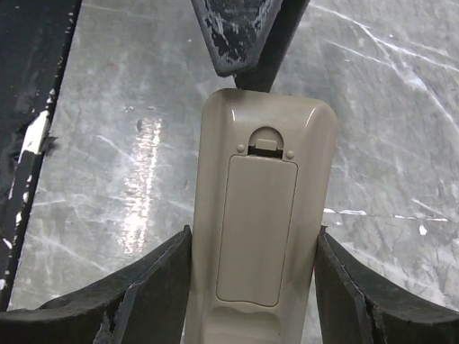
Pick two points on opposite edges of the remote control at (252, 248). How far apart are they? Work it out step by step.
True span ≈ 4.6 cm
Opposite edges: (193, 241), (313, 257)
Apparent span = √((313 − 193)² + (257 − 241)²) = 121 px
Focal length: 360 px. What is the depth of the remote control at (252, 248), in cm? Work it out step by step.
Distance from the camera = focal length × true span / apparent span = 360 × 4.6 / 121 = 13.7 cm
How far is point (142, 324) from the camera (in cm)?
9.0
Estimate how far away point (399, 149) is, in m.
0.263
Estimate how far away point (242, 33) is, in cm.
10.8
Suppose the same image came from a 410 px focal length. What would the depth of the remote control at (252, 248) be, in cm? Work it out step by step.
Distance from the camera = focal length × true span / apparent span = 410 × 4.6 / 121 = 15.6 cm
